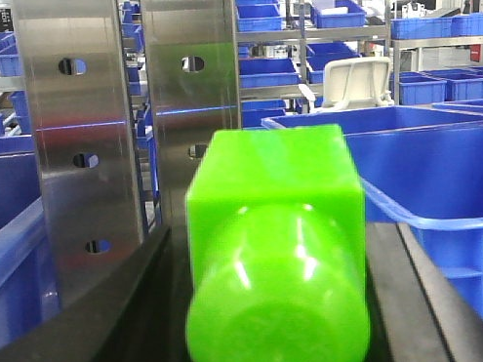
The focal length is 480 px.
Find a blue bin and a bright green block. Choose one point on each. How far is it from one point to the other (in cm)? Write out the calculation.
Blue bin: at (481, 200), depth ≈ 68.8 cm
Bright green block: at (277, 189), depth ≈ 8.6 cm
Difference in the image plane ≈ 31.1 cm
Depth difference = 68.8 − 8.6 = 60.2 cm
Distance = √(difference in the image plane² + depth difference²) = √(31.1² + 60.2²) = 67.8 cm
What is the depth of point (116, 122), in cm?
24.5
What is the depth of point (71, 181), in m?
0.248
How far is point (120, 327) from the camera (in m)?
0.075
